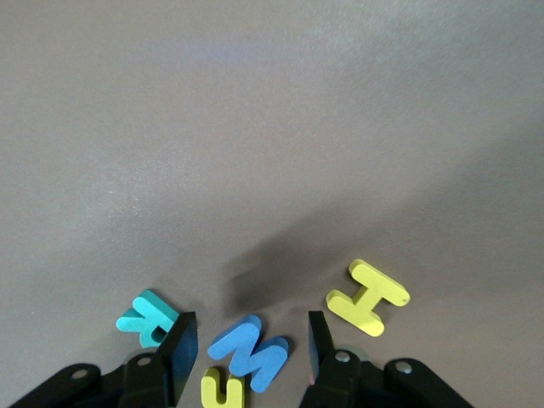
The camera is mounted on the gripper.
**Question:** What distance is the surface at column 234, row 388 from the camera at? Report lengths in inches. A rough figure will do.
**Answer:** About 7 in.

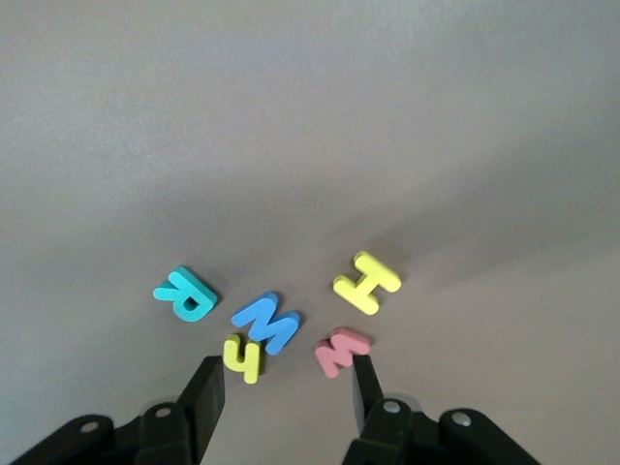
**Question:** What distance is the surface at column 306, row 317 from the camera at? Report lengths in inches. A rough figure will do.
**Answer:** About 10 in.

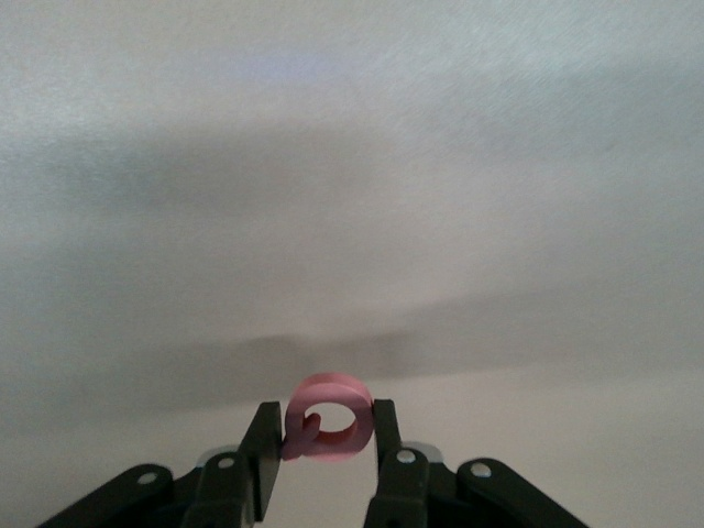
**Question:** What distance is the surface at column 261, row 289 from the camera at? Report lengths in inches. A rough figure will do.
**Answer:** About 7 in.

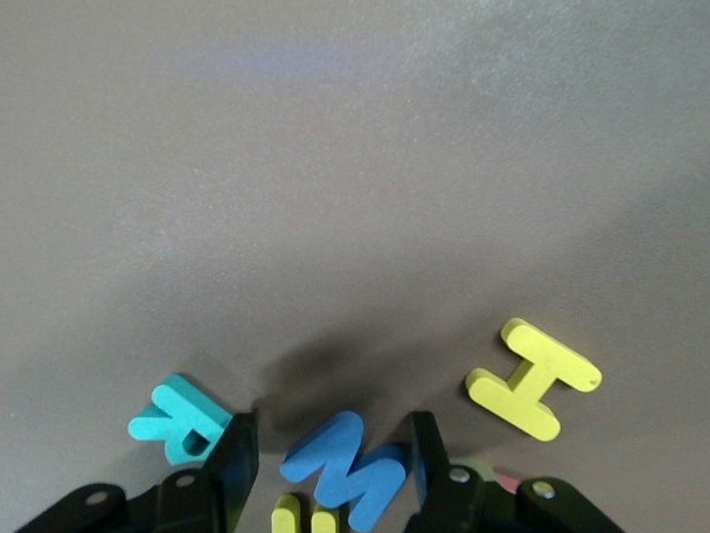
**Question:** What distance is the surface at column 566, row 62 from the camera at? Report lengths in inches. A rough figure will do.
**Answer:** About 5 in.

